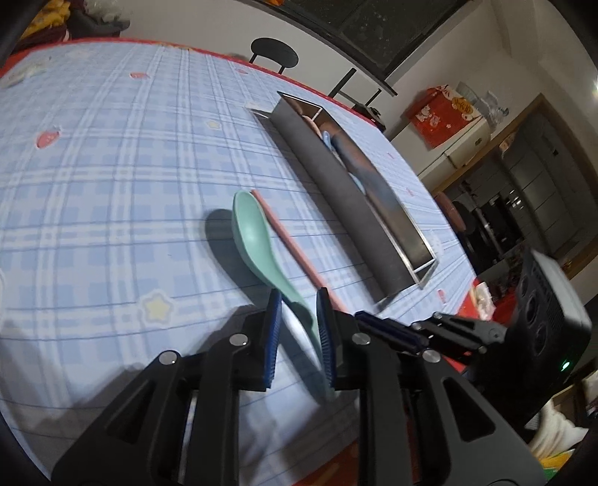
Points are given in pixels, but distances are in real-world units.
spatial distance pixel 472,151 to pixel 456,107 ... 45cm
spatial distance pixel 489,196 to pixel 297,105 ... 402cm
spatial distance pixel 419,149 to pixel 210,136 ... 196cm
